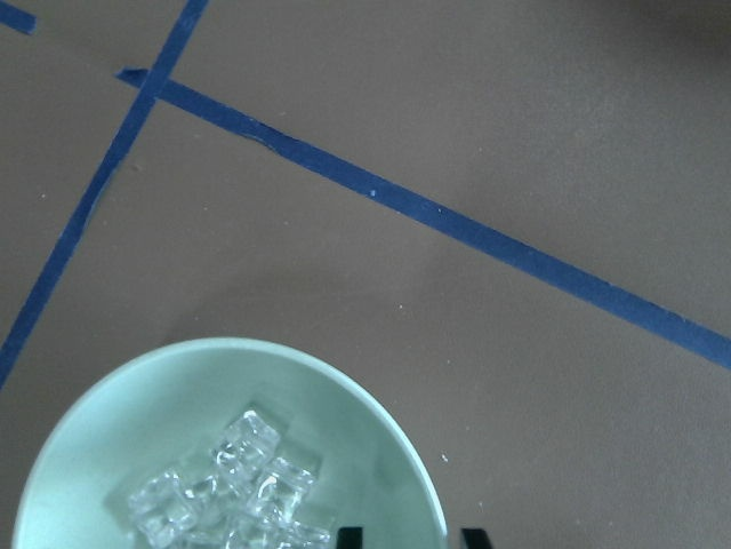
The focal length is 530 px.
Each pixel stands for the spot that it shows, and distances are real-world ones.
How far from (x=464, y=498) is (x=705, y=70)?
0.189m

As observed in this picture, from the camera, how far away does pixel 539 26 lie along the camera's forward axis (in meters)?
0.215

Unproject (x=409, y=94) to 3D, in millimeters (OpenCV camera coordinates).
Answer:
(18, -74, 220)

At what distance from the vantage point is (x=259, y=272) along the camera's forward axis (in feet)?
0.721

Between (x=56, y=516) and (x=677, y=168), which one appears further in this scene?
(x=677, y=168)

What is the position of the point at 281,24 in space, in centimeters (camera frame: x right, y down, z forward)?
(-3.7, -10.9, 23.1)

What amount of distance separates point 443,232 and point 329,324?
0.193 feet

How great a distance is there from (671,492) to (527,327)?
0.077 m

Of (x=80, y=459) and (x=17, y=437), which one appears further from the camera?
(x=17, y=437)

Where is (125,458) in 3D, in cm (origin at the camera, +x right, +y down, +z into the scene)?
(-8.5, 6.5, 18.5)

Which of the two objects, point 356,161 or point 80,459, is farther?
point 356,161

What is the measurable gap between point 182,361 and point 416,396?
8.8cm

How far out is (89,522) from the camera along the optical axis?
18.3 cm

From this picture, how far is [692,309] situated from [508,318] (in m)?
0.067

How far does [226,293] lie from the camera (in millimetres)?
221

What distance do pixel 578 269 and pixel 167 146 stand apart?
18.0 centimetres

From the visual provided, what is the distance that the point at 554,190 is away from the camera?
207 mm

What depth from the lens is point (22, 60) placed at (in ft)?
0.813

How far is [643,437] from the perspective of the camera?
0.633 feet

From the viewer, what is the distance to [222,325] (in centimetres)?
22.0

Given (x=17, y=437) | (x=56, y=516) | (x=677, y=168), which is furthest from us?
(x=17, y=437)

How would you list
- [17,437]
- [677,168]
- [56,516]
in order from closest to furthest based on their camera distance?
[56,516]
[677,168]
[17,437]

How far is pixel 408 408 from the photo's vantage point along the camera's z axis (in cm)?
20.6
